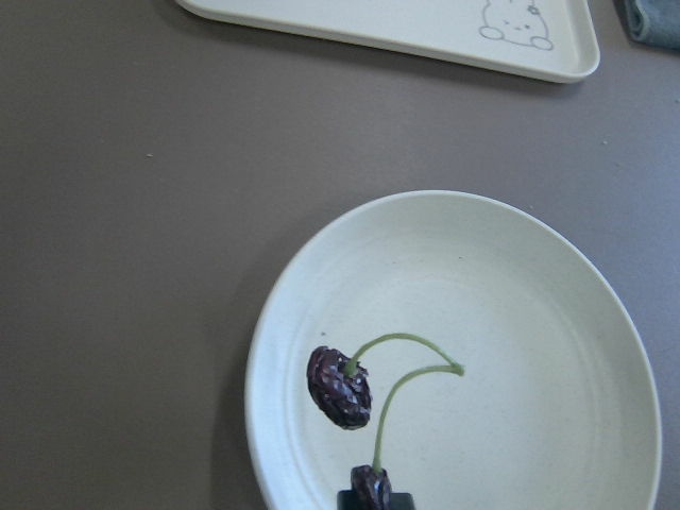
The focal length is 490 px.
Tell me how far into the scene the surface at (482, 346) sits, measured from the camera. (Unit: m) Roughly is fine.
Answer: Approx. 0.26 meters.
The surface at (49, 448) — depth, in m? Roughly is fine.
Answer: Approx. 0.20 meters.
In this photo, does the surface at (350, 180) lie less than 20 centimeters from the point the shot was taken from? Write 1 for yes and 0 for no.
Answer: 0
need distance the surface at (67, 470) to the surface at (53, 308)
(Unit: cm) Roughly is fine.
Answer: Approx. 7 centimeters.
